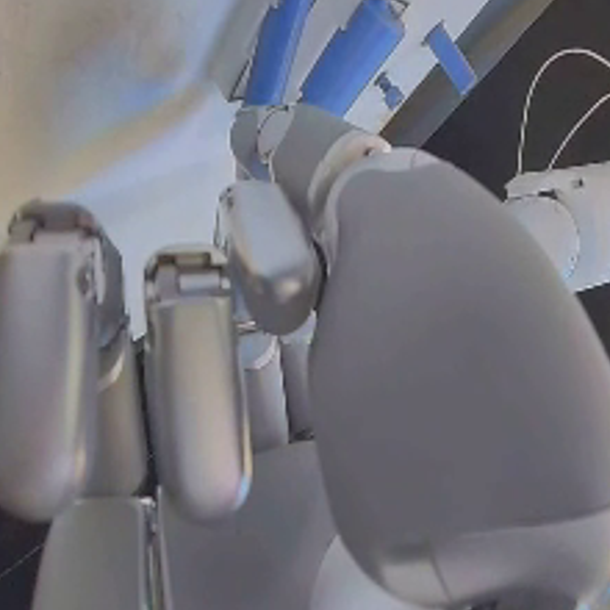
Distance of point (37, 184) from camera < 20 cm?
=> Yes
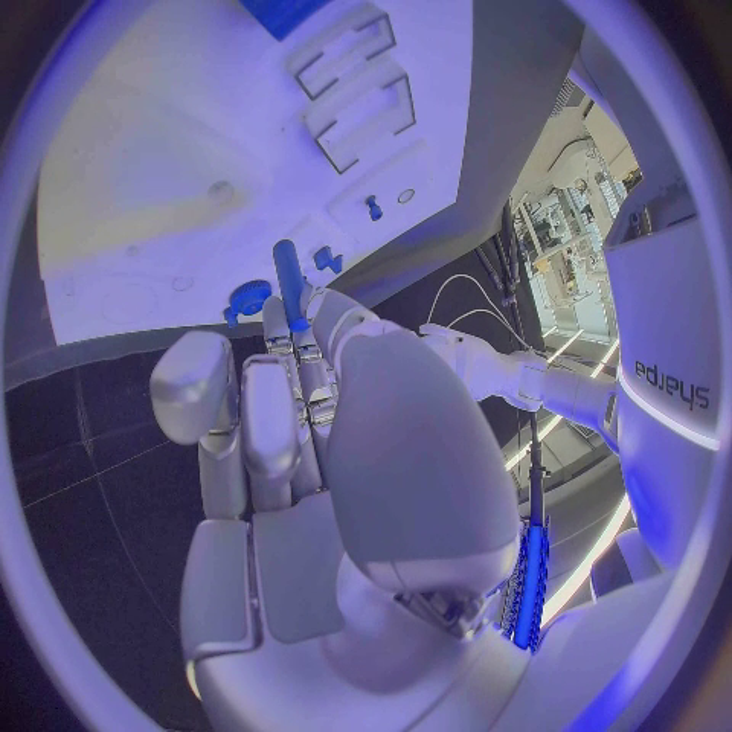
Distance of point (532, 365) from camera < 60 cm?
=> Yes
